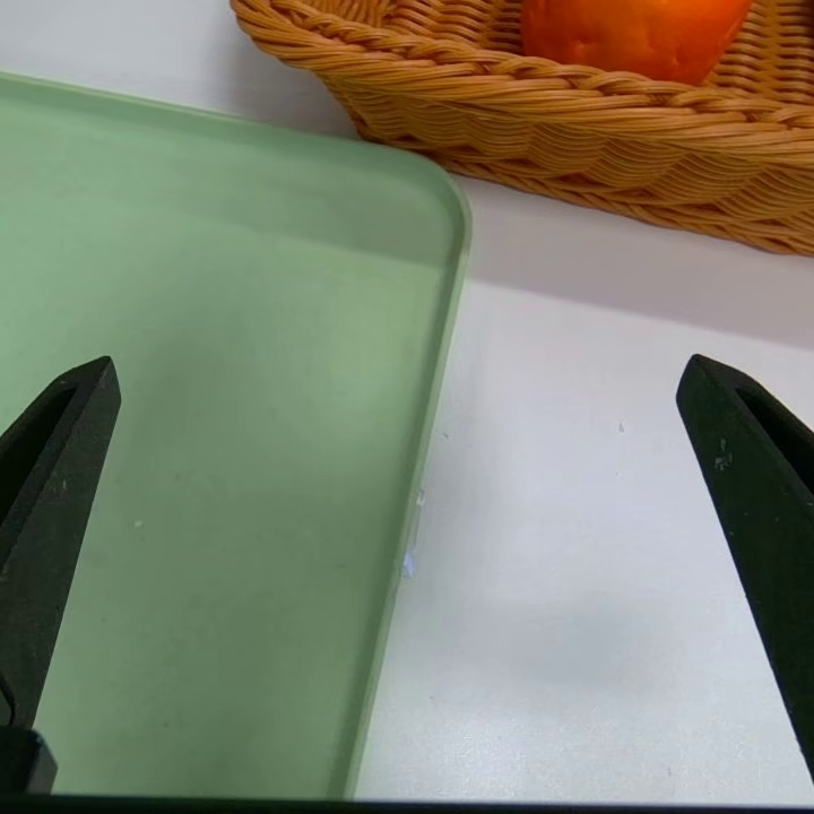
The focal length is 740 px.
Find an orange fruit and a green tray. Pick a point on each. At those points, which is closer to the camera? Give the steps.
Orange fruit: at (656, 37), depth ≈ 23.2 cm
Green tray: at (48, 224), depth ≈ 28.6 cm
Compare the depths: 23.2 < 28.6
Closer: orange fruit
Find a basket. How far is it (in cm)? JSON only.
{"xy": [791, 159], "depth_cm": 19.9}
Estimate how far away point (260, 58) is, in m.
0.32
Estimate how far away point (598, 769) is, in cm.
22.3
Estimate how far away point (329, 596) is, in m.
0.24
